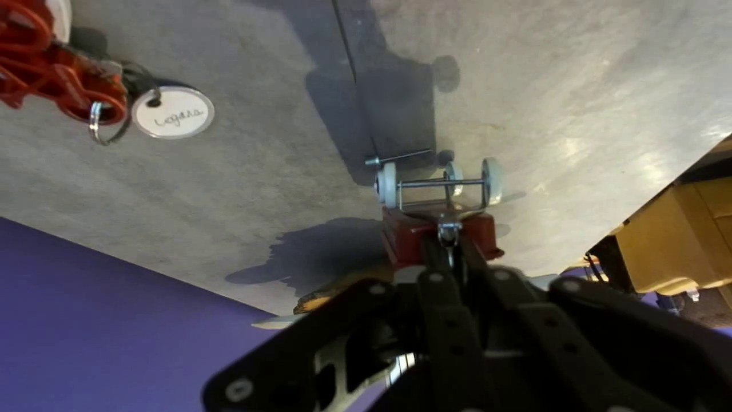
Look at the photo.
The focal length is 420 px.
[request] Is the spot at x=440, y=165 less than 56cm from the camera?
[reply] Yes.
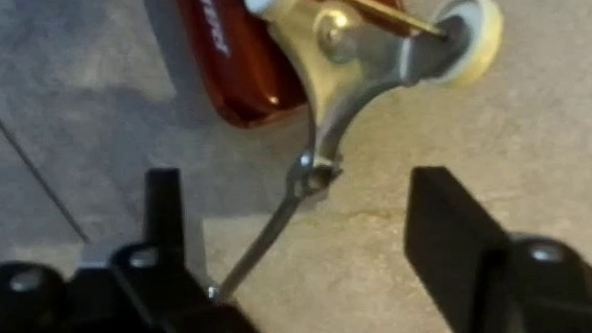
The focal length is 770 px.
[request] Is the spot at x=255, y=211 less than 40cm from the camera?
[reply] Yes.
